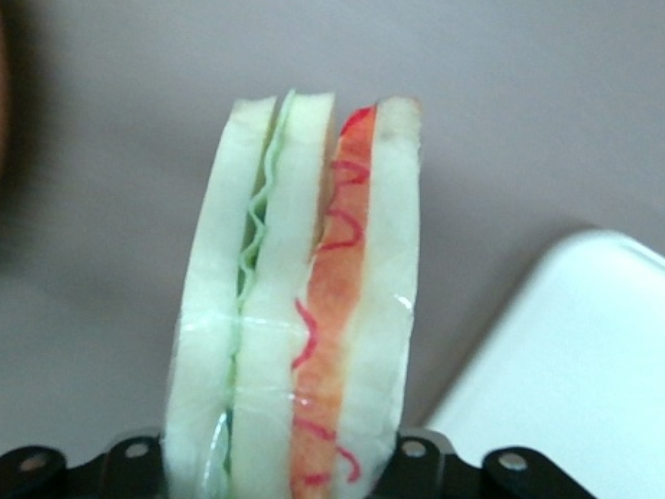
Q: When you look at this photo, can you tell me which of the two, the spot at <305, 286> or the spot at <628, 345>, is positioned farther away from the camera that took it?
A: The spot at <628, 345>.
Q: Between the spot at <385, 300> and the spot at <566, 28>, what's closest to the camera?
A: The spot at <385, 300>.
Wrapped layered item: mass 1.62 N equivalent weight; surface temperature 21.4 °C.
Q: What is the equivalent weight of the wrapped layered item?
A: Its equivalent weight is 1.62 N.
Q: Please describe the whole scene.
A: A layered item in clear wrap stands upright in the middle of the view, in front of a plain grey surface. Black jointed gripper parts are at the bottom edge, and a white object with a rounded corner is at the lower right. A blurry brownish shape is just visible at the left edge.
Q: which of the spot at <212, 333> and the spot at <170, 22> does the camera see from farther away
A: The spot at <170, 22>.
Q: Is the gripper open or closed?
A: The gripper's black fingers look spread apart, one on each side of the item in the middle, so it appears open.
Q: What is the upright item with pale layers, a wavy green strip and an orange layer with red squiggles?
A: It is a sandwich, seemingly a toy or model one, in clear wrapping.
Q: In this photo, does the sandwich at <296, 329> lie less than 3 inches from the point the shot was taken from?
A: No.
